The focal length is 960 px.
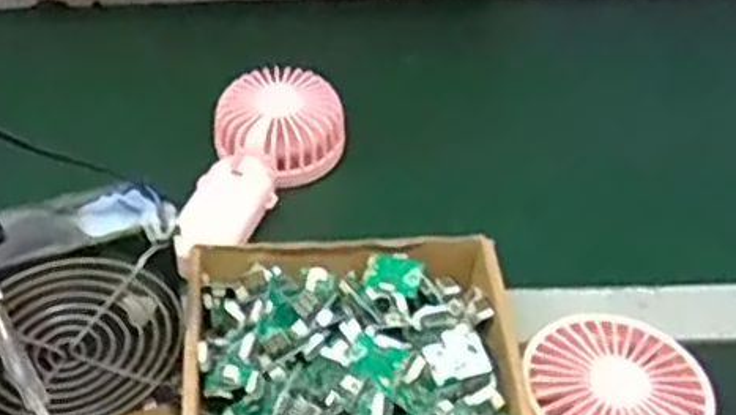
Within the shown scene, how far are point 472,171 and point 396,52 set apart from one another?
0.419 feet

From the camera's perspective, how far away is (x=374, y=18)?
839 mm

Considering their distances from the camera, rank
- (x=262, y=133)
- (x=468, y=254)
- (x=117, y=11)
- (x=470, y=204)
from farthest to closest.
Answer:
(x=470, y=204) > (x=117, y=11) > (x=262, y=133) > (x=468, y=254)

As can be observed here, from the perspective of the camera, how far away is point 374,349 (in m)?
0.48

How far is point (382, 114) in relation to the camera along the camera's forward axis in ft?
2.83

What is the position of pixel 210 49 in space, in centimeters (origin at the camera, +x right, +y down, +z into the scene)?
(-13.2, -13.3, 80.7)

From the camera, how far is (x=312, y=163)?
2.102ft

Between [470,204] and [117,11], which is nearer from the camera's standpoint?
[117,11]

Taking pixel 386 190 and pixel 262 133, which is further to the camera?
pixel 386 190

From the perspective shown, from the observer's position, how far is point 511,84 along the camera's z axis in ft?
2.83

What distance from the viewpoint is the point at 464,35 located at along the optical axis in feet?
2.80

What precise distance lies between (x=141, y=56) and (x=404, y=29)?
22.6 cm

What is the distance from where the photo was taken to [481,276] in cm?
52.5

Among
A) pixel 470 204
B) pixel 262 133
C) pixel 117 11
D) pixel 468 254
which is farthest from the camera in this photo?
pixel 470 204

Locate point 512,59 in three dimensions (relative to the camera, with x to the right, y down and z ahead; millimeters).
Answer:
(122, -126, 856)

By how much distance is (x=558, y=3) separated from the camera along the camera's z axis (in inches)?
32.92

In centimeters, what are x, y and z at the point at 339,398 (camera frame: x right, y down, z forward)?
(-1.4, 9.2, 46.7)

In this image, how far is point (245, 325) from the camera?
1.611 ft

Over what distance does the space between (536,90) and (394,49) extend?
127 mm

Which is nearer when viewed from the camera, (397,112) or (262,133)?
(262,133)

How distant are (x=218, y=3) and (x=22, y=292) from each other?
0.45 metres

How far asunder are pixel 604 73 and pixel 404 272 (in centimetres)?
39.6

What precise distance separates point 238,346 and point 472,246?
137mm
